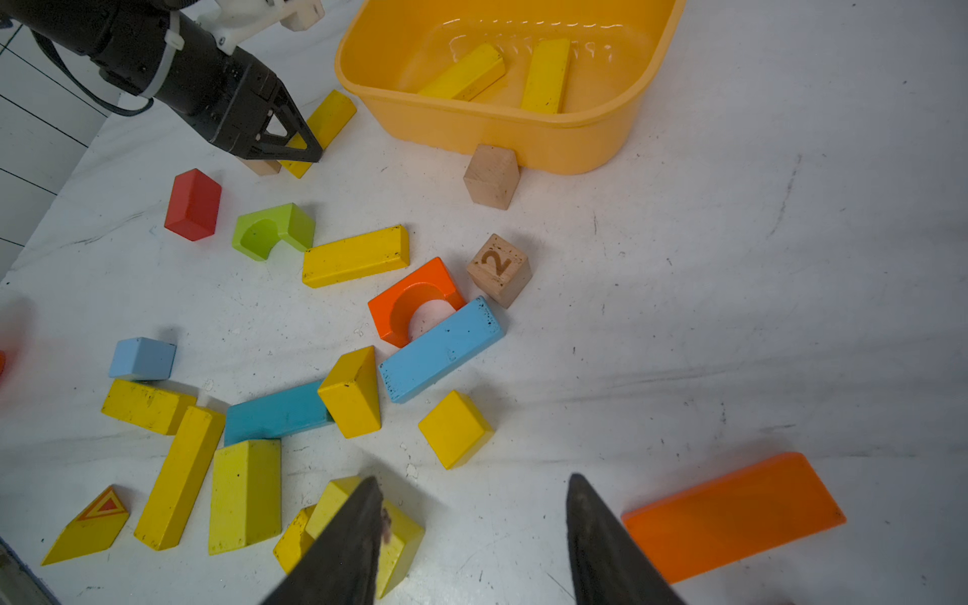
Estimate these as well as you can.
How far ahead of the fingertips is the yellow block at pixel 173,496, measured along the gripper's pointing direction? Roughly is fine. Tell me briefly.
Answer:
It's 10cm.
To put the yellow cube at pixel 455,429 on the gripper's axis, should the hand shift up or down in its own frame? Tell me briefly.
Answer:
The gripper should go down.
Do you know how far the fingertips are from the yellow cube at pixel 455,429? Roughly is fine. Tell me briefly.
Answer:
The fingertips are 10cm from the yellow cube at pixel 455,429.
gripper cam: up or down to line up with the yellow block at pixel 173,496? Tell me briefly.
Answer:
Needs to go down.
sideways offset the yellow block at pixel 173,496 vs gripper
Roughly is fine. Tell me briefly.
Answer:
Probably 22cm left.
